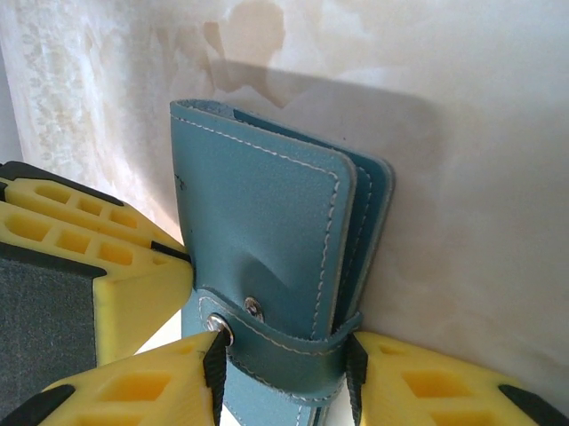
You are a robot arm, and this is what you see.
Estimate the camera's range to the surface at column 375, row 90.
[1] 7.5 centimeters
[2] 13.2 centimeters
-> 1
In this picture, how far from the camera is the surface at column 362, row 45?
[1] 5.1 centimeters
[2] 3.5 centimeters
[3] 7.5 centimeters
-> 3
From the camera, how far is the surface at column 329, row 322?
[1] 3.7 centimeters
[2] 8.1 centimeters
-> 2
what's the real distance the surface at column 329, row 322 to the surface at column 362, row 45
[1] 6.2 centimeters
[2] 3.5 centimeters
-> 1
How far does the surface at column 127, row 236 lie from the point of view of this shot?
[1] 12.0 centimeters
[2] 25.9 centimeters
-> 1
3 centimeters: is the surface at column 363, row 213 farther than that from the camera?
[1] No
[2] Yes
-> 2
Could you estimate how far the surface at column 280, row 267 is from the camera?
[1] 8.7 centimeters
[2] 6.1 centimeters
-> 1
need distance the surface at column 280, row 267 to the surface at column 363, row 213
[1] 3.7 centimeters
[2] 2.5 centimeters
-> 2
